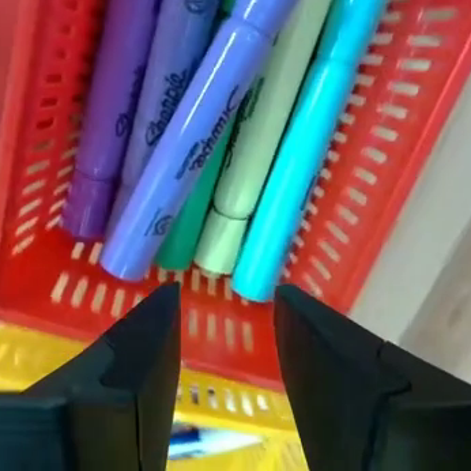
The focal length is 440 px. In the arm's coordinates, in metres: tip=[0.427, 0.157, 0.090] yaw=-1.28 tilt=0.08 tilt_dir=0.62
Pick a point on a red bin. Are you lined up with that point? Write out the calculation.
Red bin: pixel (41, 275)
Where the gripper would land: (225, 234)
Error right in the image ≈ -0.065 m
Error up in the image ≈ -0.009 m
Image right, in the arm's axes = (cos(yaw), sin(yaw)) = (cos(-1.28), sin(-1.28)) = (0.287, -0.958)
Image up, in the arm's axes = (-sin(yaw), cos(yaw)) = (0.958, 0.287)
Move = error right × image right + error up × image up = -0.065 × (0.287, -0.958) + (-0.009) × (0.958, 0.287) = (-0.027, 0.060) m
Target = tip + move = (0.427, 0.157) + (-0.027, 0.060) = (0.400, 0.217) m
Distance to move = √((-0.027)² + 0.060²) = 0.066 m
Lined up (within 0.02 m)? 0.066 ≥ 0.02, so no
